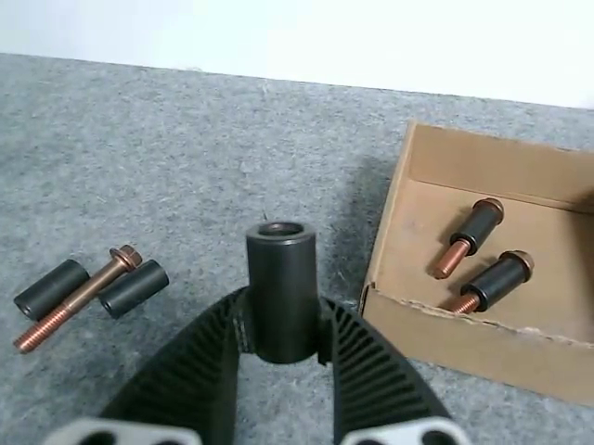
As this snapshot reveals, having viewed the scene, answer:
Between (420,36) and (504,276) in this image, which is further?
(420,36)

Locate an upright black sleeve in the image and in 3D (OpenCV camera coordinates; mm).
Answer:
(281, 286), at (-7, 17, 113)

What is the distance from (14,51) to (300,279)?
52.7 cm

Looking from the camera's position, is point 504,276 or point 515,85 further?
point 515,85

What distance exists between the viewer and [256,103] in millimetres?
404

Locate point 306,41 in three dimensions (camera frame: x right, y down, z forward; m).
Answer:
(-0.001, -0.179, 0.413)

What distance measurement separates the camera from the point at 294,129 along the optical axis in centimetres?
37.1

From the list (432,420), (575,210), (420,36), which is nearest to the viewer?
(432,420)

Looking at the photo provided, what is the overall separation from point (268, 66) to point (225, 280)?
273mm

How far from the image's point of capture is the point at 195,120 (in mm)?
378

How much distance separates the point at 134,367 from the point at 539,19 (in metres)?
0.417

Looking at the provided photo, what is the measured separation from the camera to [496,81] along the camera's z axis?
41.2 centimetres

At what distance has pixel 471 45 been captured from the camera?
39.3 centimetres

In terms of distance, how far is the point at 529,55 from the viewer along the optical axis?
15.39 inches

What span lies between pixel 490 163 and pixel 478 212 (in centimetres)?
4.3

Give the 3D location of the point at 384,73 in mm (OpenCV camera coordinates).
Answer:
(77, -150, 422)

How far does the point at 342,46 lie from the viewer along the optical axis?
1.348 feet

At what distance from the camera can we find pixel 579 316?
0.232m
